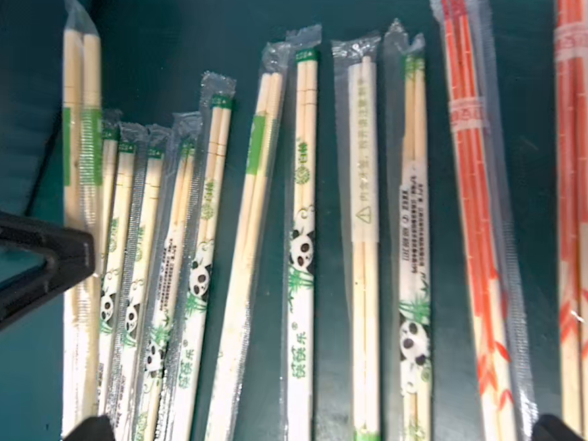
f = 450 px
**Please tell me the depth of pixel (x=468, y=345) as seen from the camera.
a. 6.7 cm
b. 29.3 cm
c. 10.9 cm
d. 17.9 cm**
d. 17.9 cm

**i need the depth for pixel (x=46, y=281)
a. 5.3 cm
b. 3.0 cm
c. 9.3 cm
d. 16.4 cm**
d. 16.4 cm

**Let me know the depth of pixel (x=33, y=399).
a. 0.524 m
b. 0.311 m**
b. 0.311 m

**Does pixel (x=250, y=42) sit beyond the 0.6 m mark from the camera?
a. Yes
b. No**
b. No

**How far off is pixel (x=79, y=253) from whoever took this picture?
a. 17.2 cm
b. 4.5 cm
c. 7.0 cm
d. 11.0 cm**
a. 17.2 cm

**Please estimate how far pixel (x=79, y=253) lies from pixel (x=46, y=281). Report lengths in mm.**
14 mm.

